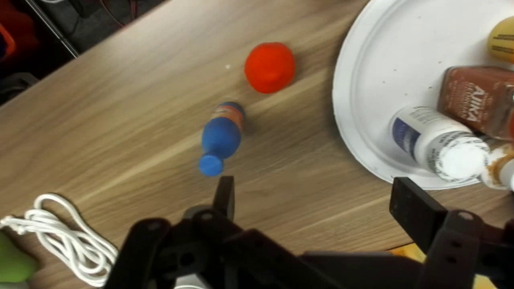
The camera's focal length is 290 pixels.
Not the length, the width: how wide is the white bottle at (448, 151) in metres? No need to be exact.
0.05 m
how long is the thing, the white bottle at (448, 151)
(Unit: metres) No need to be exact.
0.09 m
In this picture, how far from the camera is the white plate at (413, 37) in metres? No need to be exact.
0.27 m
